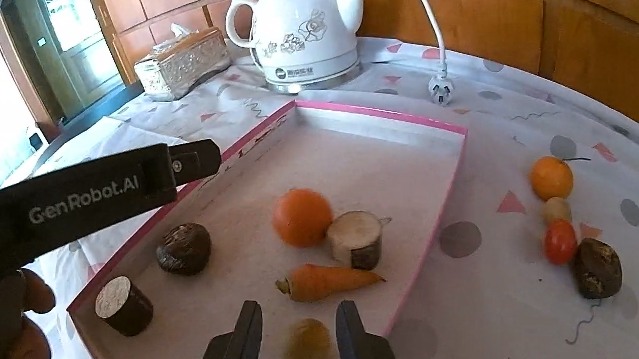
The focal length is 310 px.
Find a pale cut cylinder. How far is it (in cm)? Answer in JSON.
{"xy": [356, 238], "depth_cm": 17.6}
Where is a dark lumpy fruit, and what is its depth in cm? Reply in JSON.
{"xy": [184, 249], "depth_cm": 20.3}
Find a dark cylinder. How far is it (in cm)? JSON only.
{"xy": [125, 306], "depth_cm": 17.3}
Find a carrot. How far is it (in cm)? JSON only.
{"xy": [336, 281], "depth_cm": 17.5}
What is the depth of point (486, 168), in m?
0.229
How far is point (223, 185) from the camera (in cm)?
27.3
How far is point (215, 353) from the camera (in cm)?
8.4
